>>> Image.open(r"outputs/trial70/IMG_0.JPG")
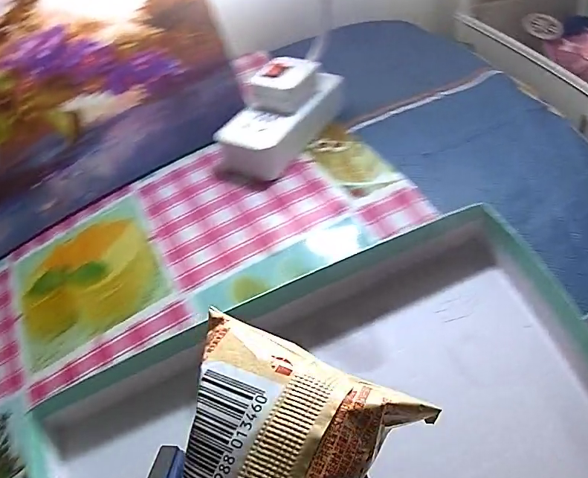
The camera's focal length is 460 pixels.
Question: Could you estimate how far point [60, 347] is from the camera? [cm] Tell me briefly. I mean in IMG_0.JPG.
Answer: Close to 27.0 cm.

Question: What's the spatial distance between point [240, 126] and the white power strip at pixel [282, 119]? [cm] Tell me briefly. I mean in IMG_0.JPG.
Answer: Somewhere around 3.1 cm.

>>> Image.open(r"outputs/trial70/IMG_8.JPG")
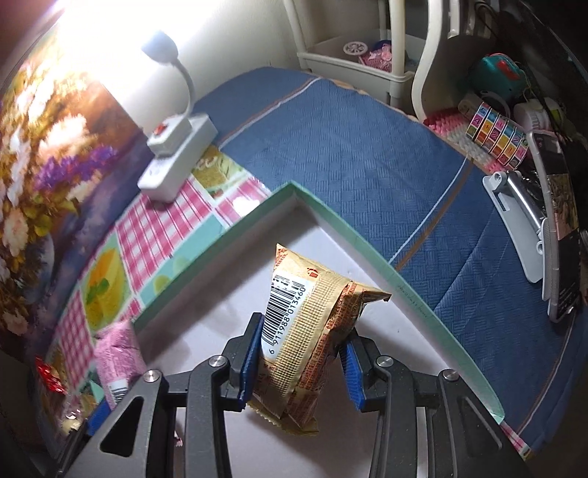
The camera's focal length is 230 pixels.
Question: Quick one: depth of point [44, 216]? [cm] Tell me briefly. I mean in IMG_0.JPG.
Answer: 34.2 cm from the camera.

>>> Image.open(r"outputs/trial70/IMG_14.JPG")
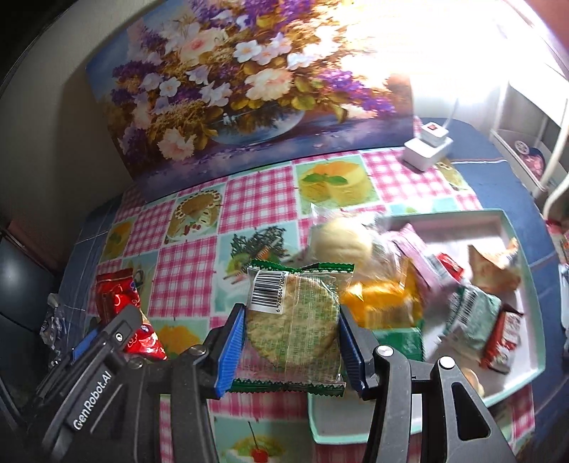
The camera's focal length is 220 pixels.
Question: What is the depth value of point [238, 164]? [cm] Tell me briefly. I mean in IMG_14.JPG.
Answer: Depth: 38.0 cm.

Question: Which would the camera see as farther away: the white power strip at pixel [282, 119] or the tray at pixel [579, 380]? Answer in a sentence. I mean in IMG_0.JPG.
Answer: I'd go with the white power strip.

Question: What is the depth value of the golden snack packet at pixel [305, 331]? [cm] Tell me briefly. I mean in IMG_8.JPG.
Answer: Around 8.9 cm.

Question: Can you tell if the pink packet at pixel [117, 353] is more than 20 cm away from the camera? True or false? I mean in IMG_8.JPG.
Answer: false

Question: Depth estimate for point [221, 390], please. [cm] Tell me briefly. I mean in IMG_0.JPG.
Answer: Approximately 9.6 cm.

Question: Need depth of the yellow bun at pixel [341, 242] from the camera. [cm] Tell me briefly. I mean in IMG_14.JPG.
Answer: Maybe 20.2 cm.

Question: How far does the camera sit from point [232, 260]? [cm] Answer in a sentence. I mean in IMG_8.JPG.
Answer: I'd say 17.3 cm.

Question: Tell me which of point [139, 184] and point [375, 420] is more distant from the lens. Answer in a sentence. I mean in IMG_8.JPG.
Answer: The more distant is point [139, 184].

